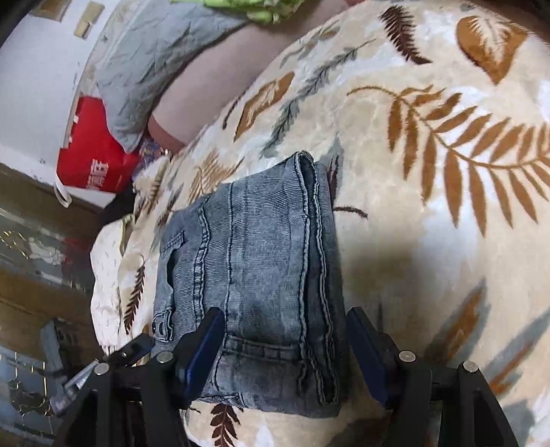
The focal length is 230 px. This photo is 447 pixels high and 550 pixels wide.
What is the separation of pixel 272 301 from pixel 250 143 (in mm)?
249

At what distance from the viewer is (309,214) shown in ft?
0.522

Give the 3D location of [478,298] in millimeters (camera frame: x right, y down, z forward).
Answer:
(108, 36, 84)

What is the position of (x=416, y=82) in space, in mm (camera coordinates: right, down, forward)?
(126, -134, 155)

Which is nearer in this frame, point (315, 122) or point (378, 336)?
point (378, 336)

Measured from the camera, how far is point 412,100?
0.468 ft

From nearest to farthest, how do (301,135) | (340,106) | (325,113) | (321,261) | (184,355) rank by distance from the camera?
(184,355) < (321,261) < (340,106) < (325,113) < (301,135)

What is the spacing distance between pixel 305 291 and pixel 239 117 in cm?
38.4

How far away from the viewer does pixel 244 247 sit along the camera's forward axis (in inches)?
6.87

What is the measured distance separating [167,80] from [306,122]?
0.541 meters

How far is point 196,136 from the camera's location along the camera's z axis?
0.663 metres

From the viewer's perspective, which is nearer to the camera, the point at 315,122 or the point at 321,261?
the point at 321,261

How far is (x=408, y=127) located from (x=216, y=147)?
362mm

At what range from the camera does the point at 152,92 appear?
54.5cm

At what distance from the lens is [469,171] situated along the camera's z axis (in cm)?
11.0

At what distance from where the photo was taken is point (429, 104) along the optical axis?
0.139m

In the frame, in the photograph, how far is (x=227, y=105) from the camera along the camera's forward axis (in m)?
0.544

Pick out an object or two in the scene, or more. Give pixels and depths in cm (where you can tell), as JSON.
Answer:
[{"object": "pants", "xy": [256, 270], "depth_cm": 16.2}, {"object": "red bag", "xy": [94, 153], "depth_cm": 61.7}, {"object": "grey pillow", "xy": [147, 62]}, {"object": "glossy floor", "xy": [11, 285]}]
